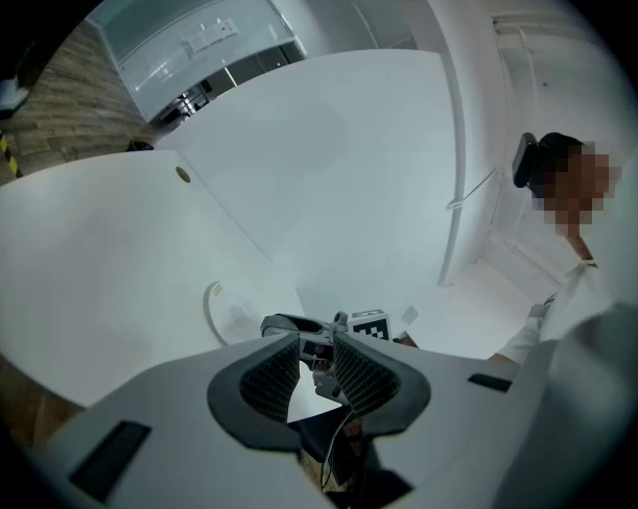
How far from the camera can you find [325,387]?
0.684ft

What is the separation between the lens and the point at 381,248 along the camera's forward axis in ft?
3.19

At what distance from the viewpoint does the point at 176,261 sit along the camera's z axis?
0.21 metres

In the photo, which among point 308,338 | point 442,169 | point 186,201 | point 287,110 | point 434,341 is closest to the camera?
point 308,338

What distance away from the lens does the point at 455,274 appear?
174.2 cm

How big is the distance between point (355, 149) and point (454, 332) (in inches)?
87.86

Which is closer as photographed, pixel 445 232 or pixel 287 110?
pixel 287 110

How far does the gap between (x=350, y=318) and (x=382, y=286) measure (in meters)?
1.15

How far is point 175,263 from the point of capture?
0.21m

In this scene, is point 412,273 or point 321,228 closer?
point 321,228

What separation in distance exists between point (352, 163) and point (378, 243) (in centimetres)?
50.9

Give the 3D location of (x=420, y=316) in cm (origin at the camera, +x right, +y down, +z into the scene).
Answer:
(129.6, 80.0, 174.5)

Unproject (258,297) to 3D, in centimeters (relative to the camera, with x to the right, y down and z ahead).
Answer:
(-17.0, 12.3, 41.9)

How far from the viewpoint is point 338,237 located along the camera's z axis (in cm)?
79.9

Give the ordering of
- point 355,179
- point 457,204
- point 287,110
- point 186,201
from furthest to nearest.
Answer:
point 457,204 > point 355,179 > point 287,110 > point 186,201

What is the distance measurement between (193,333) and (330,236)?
0.68m

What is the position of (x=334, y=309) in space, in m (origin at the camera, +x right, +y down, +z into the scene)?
(0.120, 0.421, 1.167)

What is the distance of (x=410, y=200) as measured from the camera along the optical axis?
836mm

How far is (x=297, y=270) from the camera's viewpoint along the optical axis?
825 millimetres

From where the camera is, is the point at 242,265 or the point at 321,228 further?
the point at 321,228

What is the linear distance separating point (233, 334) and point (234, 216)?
1.531 ft

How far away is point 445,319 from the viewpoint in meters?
1.59

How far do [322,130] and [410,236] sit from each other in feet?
2.91
